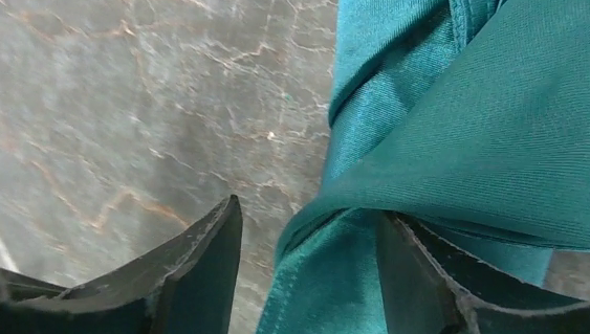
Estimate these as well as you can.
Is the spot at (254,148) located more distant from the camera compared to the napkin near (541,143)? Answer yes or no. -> yes
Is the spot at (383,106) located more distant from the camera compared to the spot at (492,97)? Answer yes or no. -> yes
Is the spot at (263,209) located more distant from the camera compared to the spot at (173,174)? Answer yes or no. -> no
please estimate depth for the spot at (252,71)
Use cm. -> around 20.2 centimetres
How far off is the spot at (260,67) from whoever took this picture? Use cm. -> around 19.9 centimetres
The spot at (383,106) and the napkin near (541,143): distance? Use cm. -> around 5.6 centimetres
